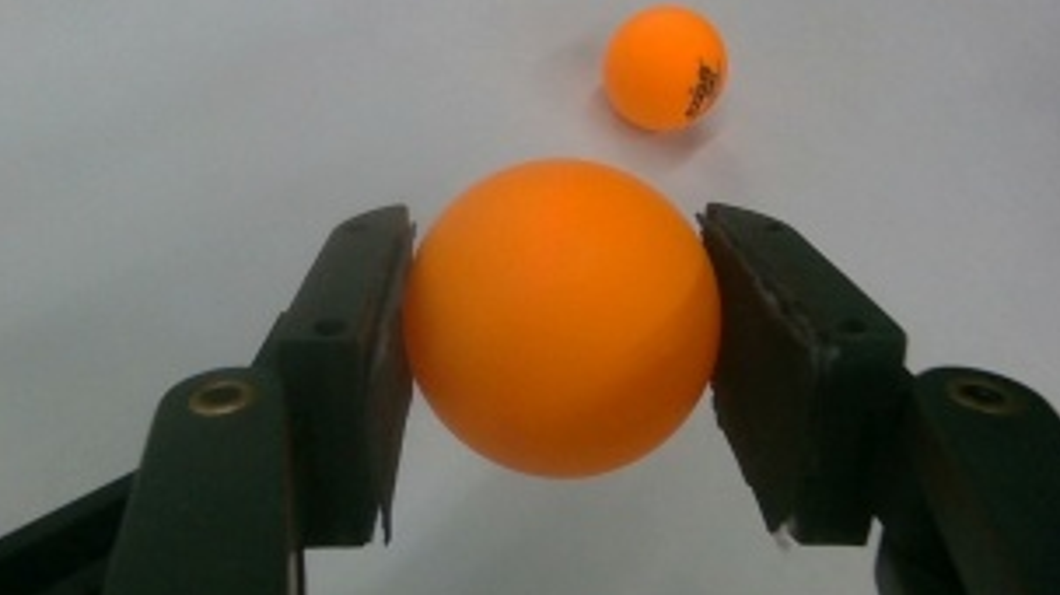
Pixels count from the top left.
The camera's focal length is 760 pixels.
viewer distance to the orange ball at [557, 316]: 2.8 inches
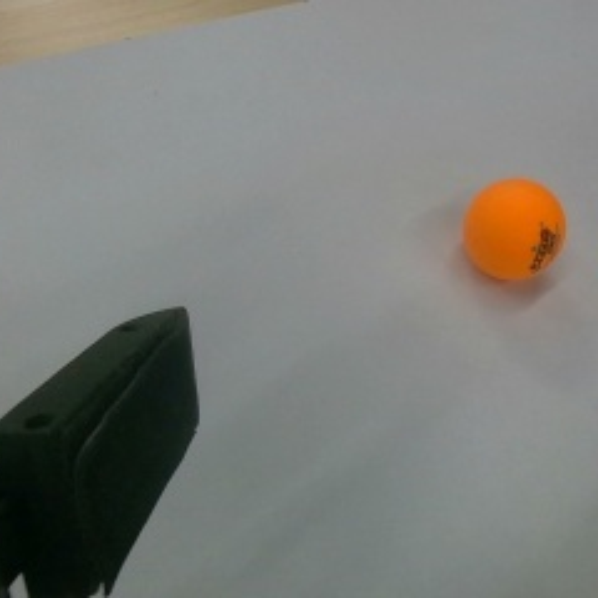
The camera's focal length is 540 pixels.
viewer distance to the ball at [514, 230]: 7.8 inches
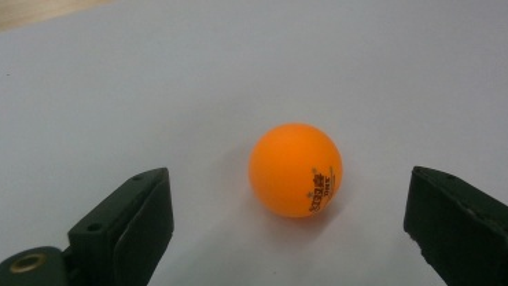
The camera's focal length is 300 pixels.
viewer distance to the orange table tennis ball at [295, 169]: 4.4 inches
